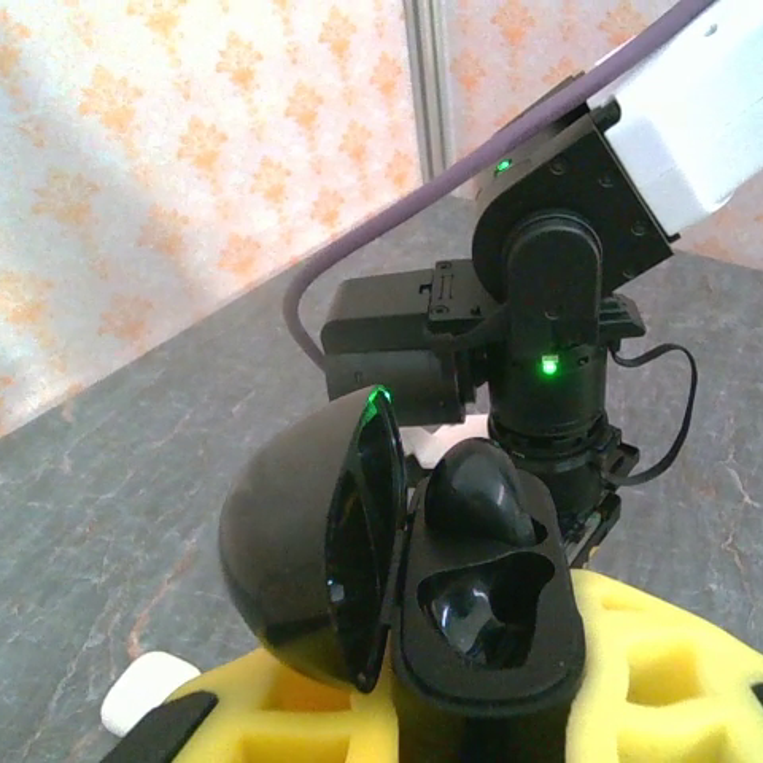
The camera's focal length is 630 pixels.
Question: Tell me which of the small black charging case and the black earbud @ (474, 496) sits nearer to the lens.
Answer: the small black charging case

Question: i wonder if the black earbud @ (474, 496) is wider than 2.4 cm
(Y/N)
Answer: N

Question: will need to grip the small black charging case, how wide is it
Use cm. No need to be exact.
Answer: about 4 cm

